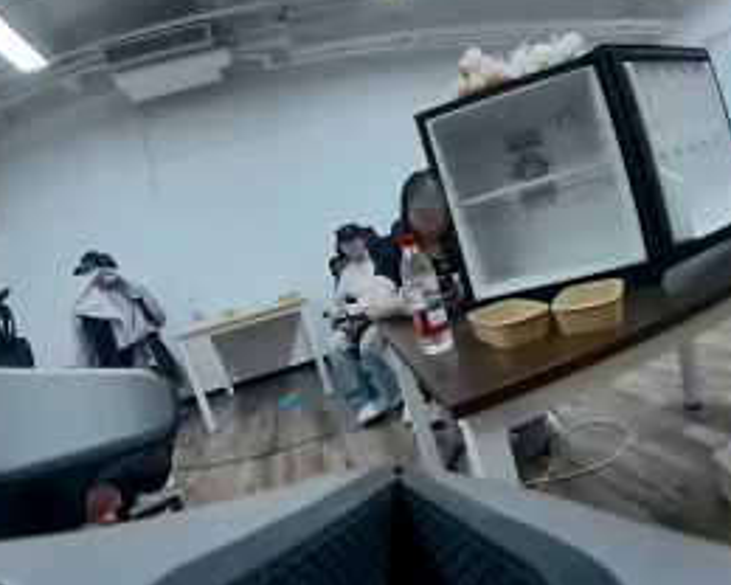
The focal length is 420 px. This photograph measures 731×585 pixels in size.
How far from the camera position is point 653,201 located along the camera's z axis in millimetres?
709

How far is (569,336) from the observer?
649 mm

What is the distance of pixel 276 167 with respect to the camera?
377.9 centimetres

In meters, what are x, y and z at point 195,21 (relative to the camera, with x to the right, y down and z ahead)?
(-1.429, -2.181, 2.988)

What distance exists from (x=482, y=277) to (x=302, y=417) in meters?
2.201

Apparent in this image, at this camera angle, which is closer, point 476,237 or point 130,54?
point 476,237

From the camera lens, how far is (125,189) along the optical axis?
146.78 inches

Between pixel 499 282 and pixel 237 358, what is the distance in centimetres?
337.5

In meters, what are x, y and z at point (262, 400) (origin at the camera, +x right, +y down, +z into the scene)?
(-0.858, 0.903, 3.482)

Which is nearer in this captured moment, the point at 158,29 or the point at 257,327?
the point at 158,29

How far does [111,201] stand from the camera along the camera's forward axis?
12.216 ft

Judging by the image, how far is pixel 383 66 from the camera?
149.50 inches

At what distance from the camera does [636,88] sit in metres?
0.689

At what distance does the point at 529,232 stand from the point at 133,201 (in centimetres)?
381.5

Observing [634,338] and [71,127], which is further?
[71,127]

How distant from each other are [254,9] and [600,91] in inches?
129.74

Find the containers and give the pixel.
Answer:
(504, 324)

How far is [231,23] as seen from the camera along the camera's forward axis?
3299mm
